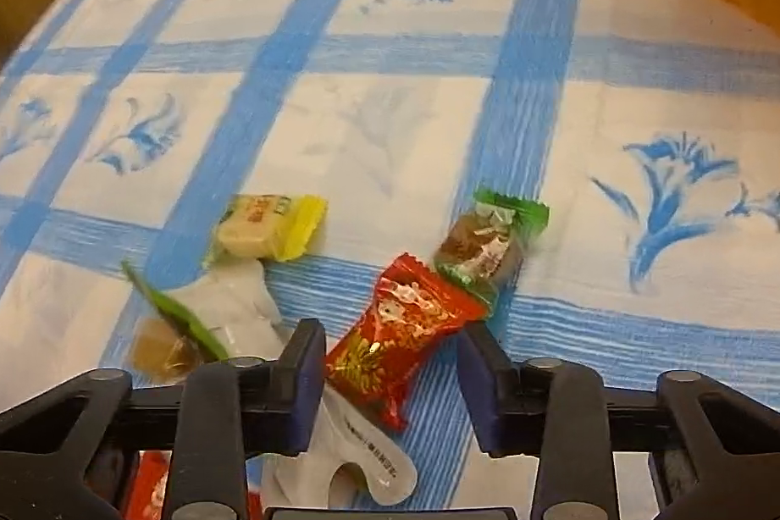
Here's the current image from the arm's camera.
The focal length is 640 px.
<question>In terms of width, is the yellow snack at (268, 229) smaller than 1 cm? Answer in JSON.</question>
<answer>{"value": false}</answer>
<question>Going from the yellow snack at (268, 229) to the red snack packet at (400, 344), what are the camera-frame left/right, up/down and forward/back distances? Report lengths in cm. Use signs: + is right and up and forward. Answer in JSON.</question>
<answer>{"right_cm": 4.4, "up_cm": -2.8, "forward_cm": -4.6}</answer>
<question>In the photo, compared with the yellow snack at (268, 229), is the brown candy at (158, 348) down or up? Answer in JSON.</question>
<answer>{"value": "down"}</answer>
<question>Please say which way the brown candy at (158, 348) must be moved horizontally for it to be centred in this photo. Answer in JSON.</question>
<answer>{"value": "right"}</answer>
